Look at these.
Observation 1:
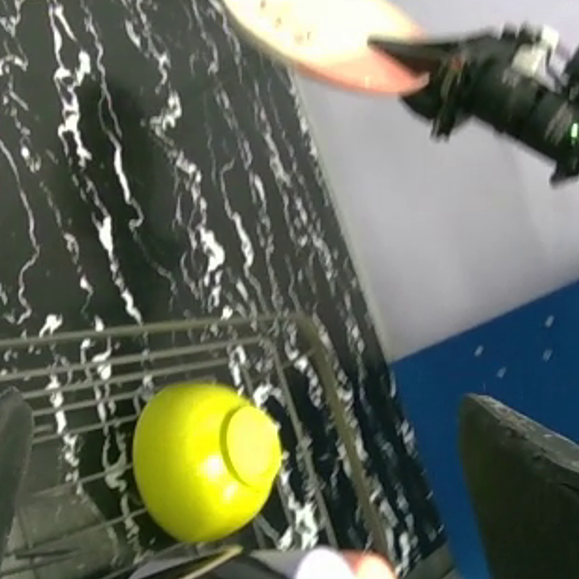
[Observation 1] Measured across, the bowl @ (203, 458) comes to 10 cm.
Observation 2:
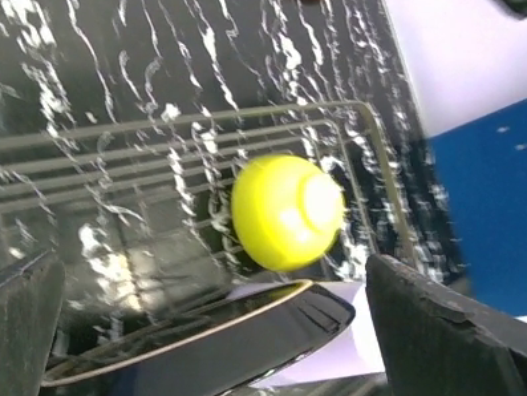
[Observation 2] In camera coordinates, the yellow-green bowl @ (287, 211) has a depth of 44 cm.
